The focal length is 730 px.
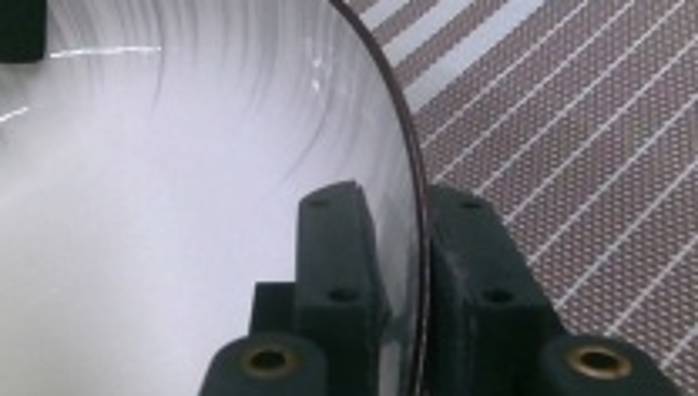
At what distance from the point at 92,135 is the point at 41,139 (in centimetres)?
1.5

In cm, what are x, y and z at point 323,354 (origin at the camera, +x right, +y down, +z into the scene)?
(-0.3, 1.6, 7.6)

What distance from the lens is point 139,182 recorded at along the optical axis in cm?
18.1

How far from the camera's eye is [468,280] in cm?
8.2

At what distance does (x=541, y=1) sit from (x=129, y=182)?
146 millimetres

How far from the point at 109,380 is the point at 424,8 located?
0.164 metres

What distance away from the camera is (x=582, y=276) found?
17.1cm

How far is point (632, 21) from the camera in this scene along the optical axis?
0.727 feet

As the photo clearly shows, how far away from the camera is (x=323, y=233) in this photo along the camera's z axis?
0.091m

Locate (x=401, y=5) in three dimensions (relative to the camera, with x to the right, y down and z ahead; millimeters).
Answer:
(19, -70, 266)

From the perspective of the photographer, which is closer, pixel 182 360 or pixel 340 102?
pixel 340 102

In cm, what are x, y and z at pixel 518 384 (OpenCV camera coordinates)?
(1.8, 2.0, 7.7)

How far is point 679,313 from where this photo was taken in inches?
6.21

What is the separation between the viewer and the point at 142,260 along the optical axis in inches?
7.06

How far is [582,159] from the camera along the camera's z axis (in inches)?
7.62

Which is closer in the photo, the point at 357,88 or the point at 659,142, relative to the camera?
the point at 357,88

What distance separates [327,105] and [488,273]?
0.067 m

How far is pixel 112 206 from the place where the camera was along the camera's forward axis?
18.3 cm

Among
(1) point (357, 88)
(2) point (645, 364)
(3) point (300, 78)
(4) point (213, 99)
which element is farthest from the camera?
(4) point (213, 99)

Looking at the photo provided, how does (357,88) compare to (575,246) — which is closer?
(357,88)

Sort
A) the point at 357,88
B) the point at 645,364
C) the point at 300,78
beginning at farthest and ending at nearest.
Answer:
1. the point at 300,78
2. the point at 357,88
3. the point at 645,364

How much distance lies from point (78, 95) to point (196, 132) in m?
0.036

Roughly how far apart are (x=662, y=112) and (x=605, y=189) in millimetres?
29
